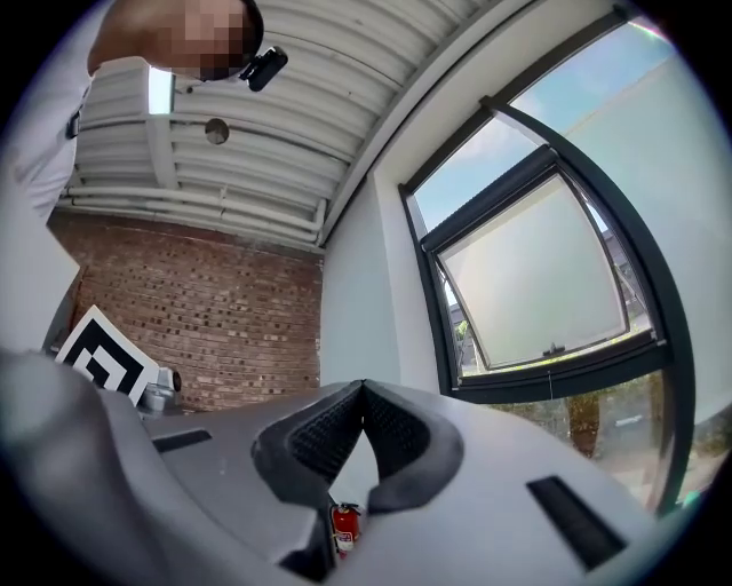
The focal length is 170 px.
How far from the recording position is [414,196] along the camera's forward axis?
1.320m

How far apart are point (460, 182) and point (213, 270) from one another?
2.139 metres

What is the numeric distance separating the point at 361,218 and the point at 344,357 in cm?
101.1

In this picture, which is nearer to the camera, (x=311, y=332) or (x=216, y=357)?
(x=216, y=357)

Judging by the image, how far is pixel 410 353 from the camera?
0.703 meters

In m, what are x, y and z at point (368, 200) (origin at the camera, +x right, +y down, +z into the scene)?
(0.026, -0.693, 1.186)

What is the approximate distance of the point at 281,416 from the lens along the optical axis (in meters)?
0.063

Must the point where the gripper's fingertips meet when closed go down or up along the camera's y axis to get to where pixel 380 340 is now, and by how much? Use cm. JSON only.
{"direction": "down", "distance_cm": 16.4}

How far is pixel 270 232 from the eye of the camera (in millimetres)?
1581

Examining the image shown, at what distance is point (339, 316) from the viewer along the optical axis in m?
1.302

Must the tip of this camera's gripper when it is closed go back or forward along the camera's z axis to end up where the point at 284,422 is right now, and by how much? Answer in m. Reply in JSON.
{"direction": "back", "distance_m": 0.048}

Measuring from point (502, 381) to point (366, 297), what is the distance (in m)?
0.767

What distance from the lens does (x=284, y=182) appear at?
1433mm

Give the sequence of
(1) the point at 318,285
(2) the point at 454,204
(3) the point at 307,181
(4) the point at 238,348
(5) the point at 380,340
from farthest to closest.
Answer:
(1) the point at 318,285 > (3) the point at 307,181 > (4) the point at 238,348 > (2) the point at 454,204 > (5) the point at 380,340

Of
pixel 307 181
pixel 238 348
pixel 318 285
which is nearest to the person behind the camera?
pixel 238 348

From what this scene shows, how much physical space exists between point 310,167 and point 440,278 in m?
1.478

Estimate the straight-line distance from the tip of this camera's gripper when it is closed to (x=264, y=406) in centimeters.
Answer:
5.7

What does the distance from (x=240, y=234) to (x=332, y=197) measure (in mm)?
1039

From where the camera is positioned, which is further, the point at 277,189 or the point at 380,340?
the point at 277,189

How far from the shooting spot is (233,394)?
1053 millimetres

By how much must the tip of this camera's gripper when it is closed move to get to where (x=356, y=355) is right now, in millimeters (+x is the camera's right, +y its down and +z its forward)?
(-46, 300, 860)

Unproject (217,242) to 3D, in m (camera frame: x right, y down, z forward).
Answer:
(-1.489, -0.529, 1.394)

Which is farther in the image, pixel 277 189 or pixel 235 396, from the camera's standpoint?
pixel 277 189

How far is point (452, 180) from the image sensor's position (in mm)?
1004

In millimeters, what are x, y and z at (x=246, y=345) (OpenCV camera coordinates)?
(-999, 426, 1256)

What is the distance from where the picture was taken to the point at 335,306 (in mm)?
1395

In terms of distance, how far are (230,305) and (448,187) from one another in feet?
6.499
